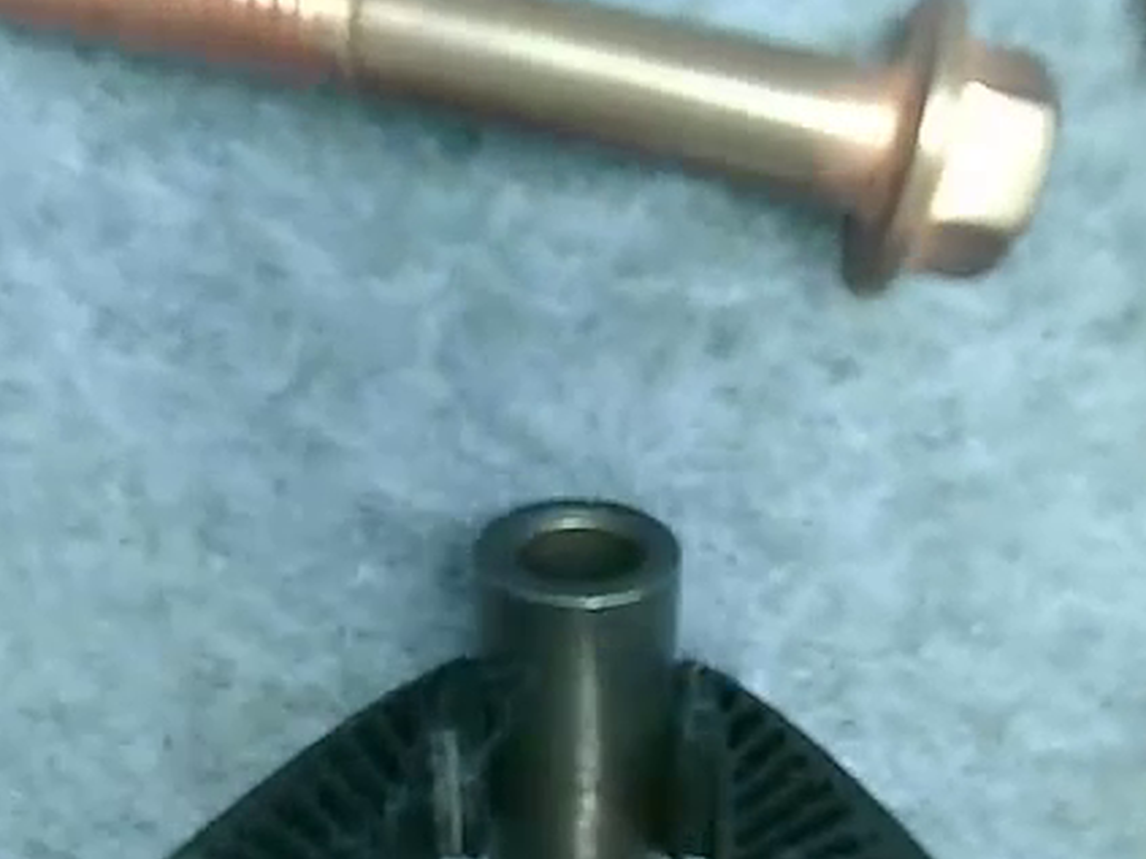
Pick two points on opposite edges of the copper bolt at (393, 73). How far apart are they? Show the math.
Actual span ≈ 7.2 cm
Edge pixels: (16, 26), (1048, 157)
Apparent span = √((1048 - 16)² + (157 - 26)²) = 1040 px
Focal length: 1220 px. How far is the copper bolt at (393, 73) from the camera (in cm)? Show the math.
Depth = focal length · actual span / apparent span = 1220 · 7.2 / 1040 = 8.4 cm
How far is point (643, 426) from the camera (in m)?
0.106
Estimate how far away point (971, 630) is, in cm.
11.7
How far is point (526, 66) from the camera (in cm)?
8.1
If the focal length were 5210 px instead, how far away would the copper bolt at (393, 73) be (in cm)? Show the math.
Depth = focal length · actual span / apparent span = 5210 · 7.2 / 1040 = 36.1 cm
